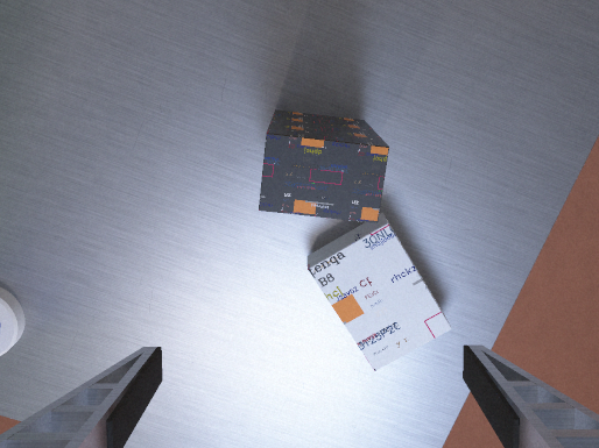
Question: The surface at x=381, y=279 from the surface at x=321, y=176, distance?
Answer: approximately 8 inches

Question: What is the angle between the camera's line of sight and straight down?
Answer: approximately 18 deg

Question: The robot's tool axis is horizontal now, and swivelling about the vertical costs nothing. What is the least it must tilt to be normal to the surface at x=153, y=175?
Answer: approximately 90 deg

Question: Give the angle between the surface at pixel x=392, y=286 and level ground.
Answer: approximately 0 deg

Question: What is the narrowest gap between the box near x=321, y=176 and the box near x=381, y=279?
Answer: approximately 2 inches

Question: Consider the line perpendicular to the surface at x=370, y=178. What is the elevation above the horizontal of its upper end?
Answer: approximately 90 deg

